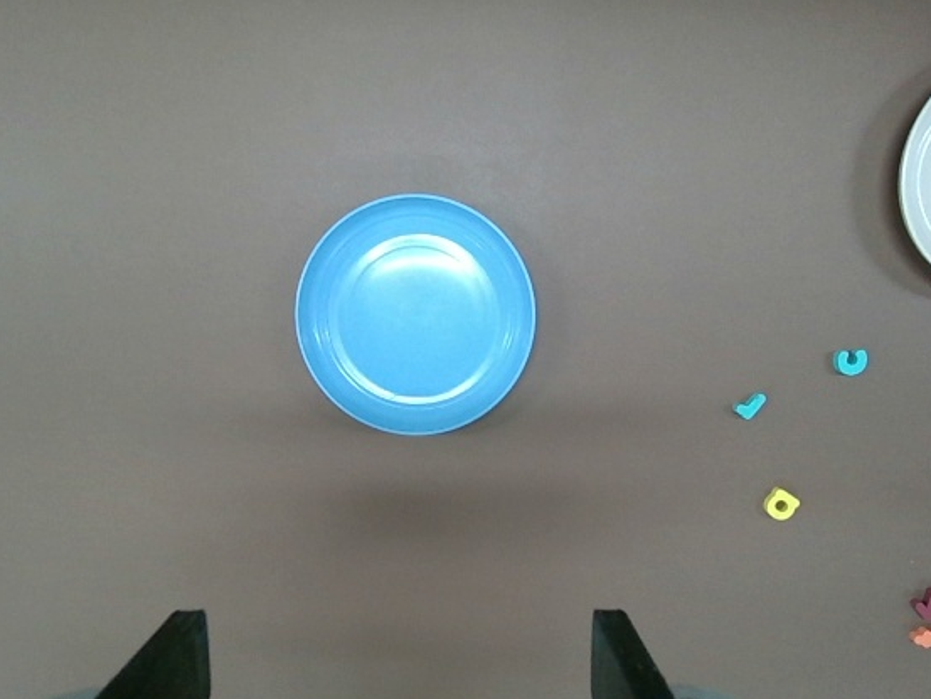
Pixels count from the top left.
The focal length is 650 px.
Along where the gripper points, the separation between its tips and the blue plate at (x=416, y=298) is 39.4 cm.
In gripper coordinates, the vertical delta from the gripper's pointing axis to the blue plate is 9.4 cm up.
